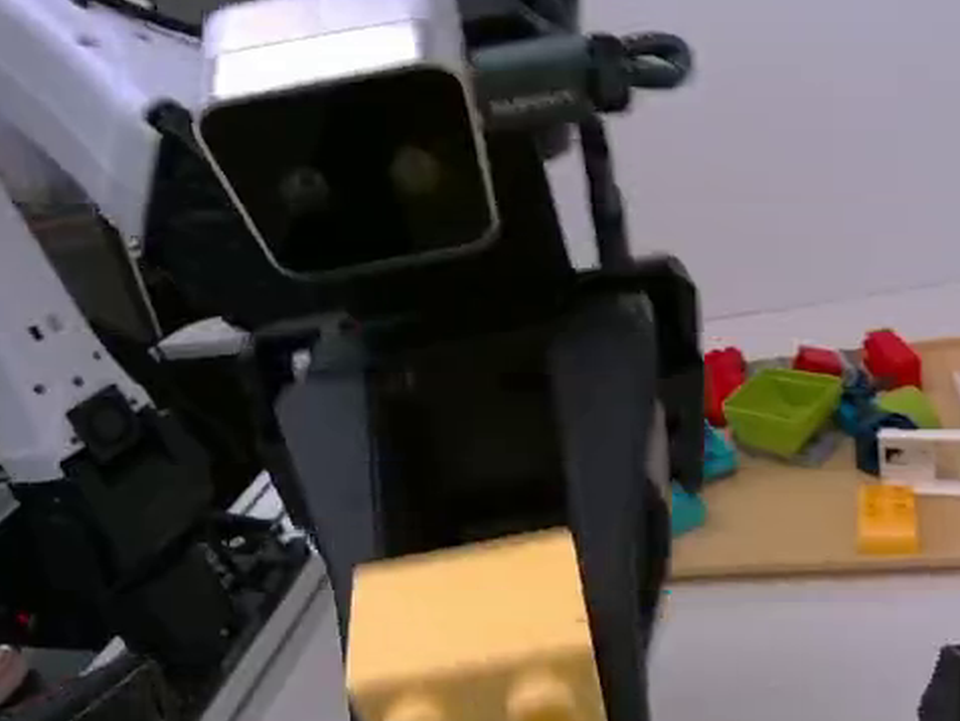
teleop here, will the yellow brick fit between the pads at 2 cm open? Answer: No.
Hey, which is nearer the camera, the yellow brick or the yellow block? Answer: yellow block
